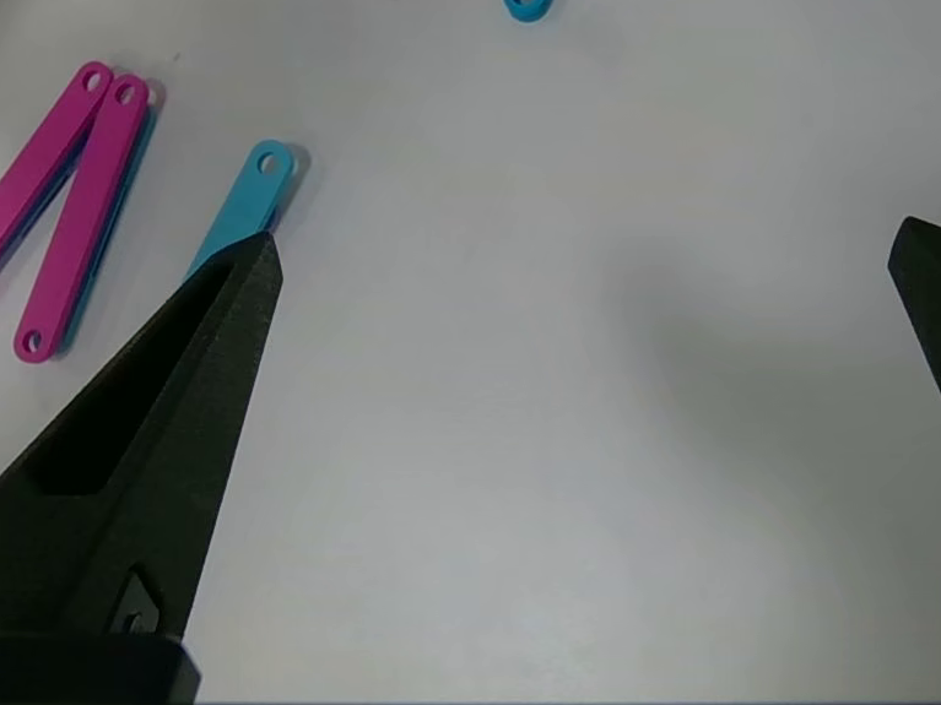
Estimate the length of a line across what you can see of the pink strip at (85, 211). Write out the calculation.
Real span ≈ 12.9 cm
Edges: (31, 362), (135, 76)
Span in pixels = √((135 - 31)² + (362 - 76)²) = 304 px
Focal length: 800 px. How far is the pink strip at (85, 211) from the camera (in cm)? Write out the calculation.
Depth = focal length · real span / span in pixels = 800 · 12.9 / 304 = 33.9 cm
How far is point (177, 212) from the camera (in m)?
0.339
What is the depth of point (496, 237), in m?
0.303
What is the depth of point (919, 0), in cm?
28.6
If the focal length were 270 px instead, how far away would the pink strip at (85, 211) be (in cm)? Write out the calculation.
Depth = focal length · real span / span in pixels = 270 · 12.9 / 304 = 11.5 cm
